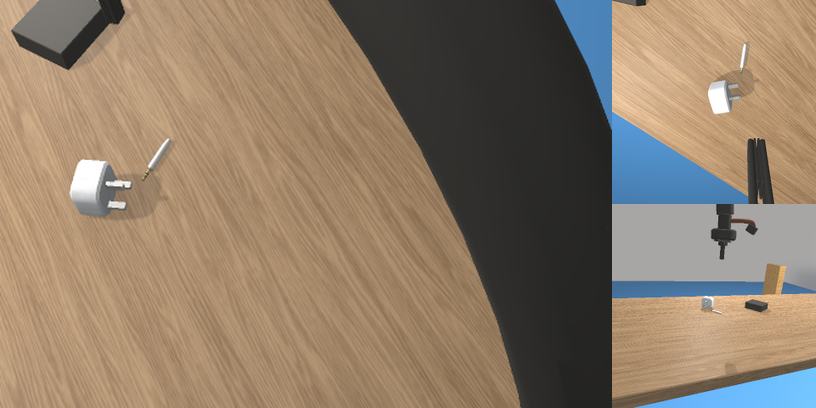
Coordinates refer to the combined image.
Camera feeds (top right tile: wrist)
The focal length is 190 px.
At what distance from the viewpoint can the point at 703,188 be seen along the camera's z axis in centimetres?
170.3

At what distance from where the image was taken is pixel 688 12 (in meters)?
0.270

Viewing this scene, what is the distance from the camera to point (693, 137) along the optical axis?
38.2cm

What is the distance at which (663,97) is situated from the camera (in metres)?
0.344

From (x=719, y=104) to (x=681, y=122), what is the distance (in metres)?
0.111

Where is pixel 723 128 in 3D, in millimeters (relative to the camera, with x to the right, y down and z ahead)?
(20, 50, 361)

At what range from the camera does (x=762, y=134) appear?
0.357 m

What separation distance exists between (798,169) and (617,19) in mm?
417

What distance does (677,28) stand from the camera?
28.3cm

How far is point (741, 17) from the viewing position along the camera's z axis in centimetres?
26.2

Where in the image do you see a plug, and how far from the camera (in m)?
(743,58), 0.282 m

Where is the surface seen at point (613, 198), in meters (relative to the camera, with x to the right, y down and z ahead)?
(-0.894, 0.876, 1.909)

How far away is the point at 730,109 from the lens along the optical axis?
0.289 metres
